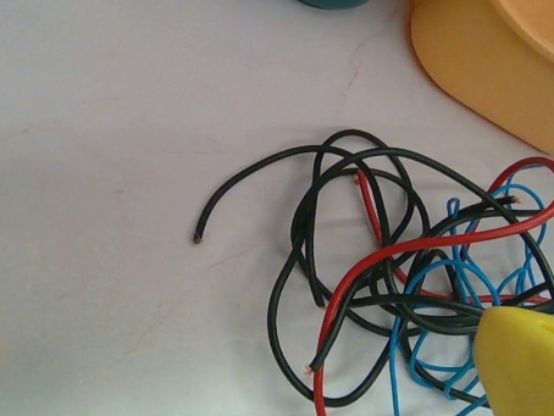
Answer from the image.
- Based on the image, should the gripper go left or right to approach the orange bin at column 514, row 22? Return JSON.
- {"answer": "right"}
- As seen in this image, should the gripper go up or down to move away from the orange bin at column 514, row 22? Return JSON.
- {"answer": "down"}
